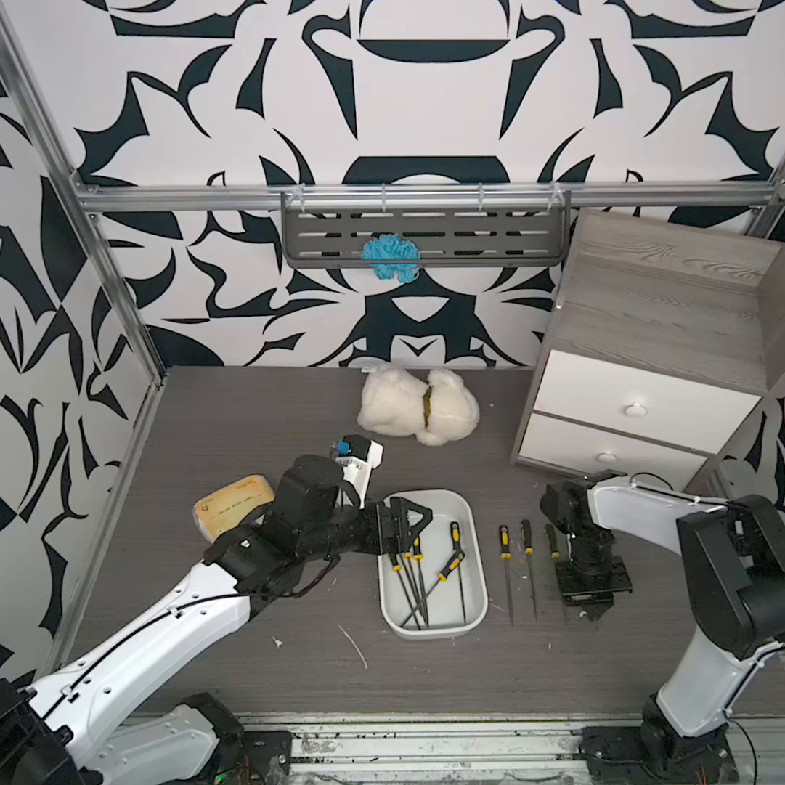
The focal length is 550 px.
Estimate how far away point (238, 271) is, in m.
1.073
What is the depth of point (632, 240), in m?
0.927
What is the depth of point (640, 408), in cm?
84.7
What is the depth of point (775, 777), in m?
0.736
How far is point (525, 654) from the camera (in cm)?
84.7
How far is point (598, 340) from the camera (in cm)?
82.4
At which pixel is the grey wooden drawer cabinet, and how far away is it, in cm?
(662, 346), 82.3 cm
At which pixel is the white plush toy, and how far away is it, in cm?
(438, 409), 105.0 cm
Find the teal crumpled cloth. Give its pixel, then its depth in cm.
(389, 255), 92.5 cm
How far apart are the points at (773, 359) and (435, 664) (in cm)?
67.0
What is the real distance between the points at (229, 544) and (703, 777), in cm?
69.9
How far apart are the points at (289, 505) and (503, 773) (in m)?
0.495
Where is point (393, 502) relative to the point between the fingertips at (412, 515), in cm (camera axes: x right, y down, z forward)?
-2.5, -3.0, -8.0
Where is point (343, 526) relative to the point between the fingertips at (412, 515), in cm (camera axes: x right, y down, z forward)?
-8.5, -0.6, -11.1
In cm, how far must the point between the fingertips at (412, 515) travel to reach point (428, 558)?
21.6
